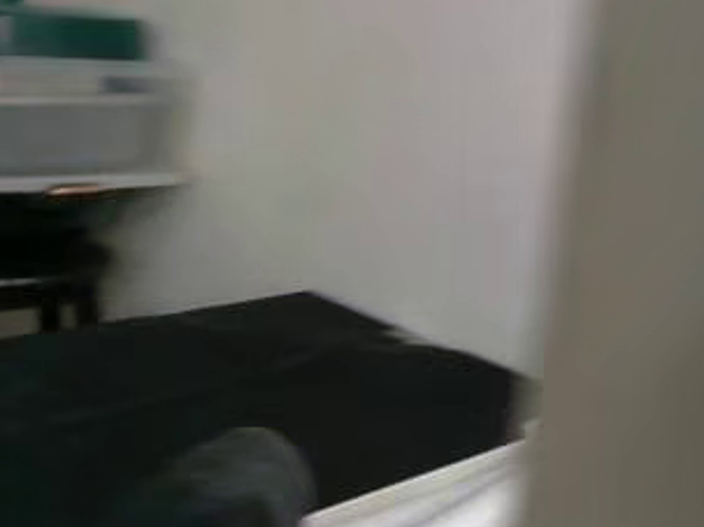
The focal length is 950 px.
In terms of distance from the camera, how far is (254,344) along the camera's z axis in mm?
835

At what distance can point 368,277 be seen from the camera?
89.5 centimetres

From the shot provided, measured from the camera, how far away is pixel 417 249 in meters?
0.863

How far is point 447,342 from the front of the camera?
0.857m

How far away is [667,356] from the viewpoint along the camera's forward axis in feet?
0.309

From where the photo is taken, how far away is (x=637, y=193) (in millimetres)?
71

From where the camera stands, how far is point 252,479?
8.8cm

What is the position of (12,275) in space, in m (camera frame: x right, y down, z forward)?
(-0.315, 0.013, 0.911)

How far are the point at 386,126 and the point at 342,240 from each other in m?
0.117

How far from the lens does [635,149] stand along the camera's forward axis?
0.071 m

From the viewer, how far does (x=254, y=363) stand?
2.635ft

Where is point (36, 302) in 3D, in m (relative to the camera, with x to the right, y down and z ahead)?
(-0.300, 0.039, 0.927)

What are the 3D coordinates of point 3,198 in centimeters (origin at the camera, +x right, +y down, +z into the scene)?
(-31.4, -5.7, 89.2)

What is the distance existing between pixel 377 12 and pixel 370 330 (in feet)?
0.934
